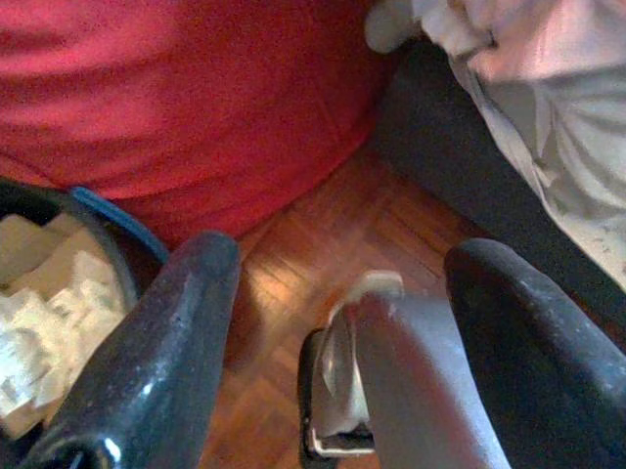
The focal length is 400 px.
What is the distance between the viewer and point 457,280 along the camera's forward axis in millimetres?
97

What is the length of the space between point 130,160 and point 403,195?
0.409 meters

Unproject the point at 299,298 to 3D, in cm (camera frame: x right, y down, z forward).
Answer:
(-1.8, 9.5, 58.9)

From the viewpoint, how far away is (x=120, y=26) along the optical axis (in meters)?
0.228

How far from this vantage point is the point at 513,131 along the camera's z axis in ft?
1.171

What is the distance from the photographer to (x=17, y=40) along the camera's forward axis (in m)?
0.193

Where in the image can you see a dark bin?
(97,244)

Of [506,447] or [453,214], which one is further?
[453,214]

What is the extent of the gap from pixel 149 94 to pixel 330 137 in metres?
0.286

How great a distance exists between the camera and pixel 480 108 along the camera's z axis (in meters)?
0.365

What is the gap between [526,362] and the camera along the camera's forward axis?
68 millimetres

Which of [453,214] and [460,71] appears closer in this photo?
[460,71]

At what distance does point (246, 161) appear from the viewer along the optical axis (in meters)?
0.424

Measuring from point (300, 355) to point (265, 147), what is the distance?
0.298 meters

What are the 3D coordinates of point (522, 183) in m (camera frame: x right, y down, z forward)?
(0.213, -0.052, 0.394)

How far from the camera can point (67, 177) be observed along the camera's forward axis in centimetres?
29.9

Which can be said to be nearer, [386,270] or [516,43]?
[516,43]
